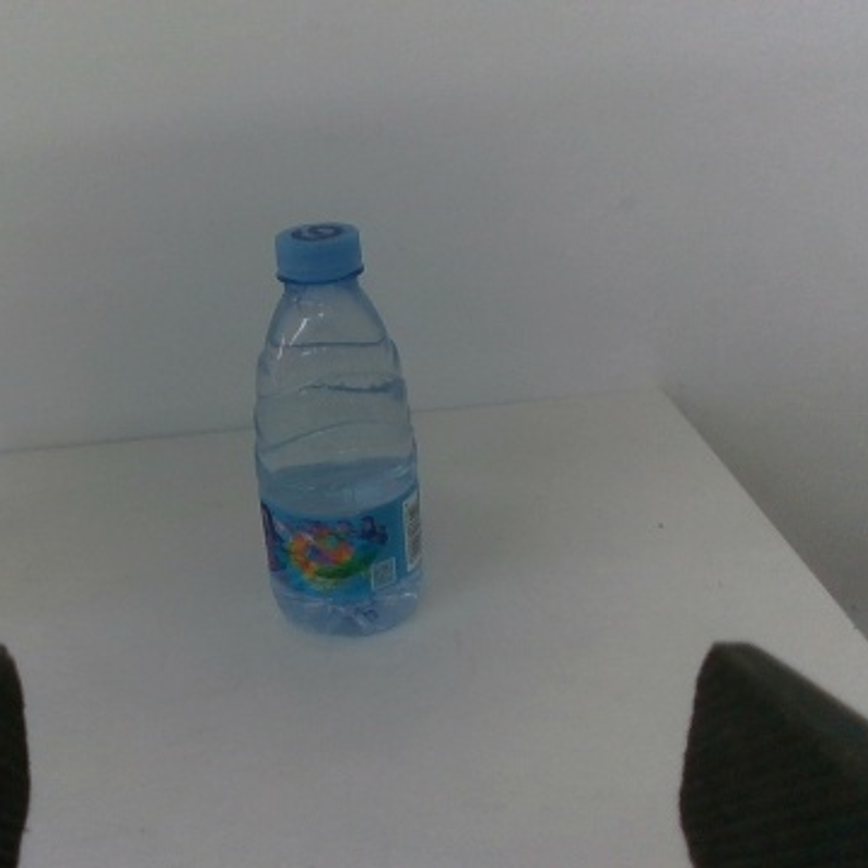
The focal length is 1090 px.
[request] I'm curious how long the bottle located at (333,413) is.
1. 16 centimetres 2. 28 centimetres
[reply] 1. 16 centimetres
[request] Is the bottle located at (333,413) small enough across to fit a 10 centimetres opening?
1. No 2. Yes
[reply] 2. Yes
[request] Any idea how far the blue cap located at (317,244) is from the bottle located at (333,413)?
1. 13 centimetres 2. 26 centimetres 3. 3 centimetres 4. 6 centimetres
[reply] 4. 6 centimetres
